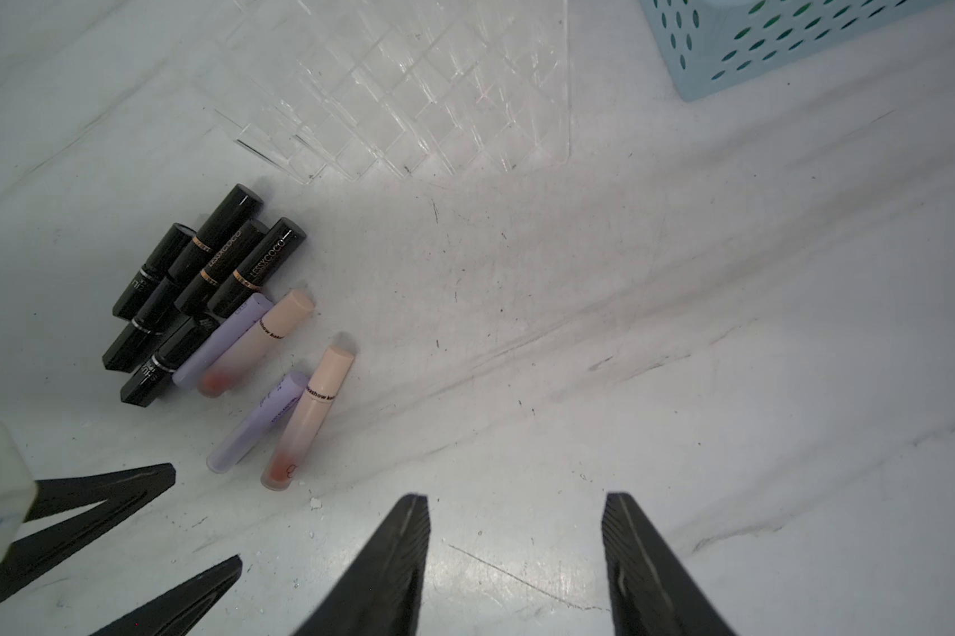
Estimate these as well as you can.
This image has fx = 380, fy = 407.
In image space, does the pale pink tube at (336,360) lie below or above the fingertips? In the picture, the pale pink tube at (336,360) is above the fingertips.
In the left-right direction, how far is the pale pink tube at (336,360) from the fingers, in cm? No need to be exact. 12 cm to the left, more or less.
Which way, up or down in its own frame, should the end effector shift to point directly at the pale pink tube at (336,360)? In the gripper's own frame, the vertical direction toward the pale pink tube at (336,360) is down.
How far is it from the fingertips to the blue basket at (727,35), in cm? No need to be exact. Something like 22 cm.
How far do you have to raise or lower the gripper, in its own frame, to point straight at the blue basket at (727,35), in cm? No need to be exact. The up/down offset of the blue basket at (727,35) from the tool axis, in the tool frame, is 11 cm up.
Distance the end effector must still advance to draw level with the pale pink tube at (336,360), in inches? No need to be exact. The pale pink tube at (336,360) is 6 in ahead.
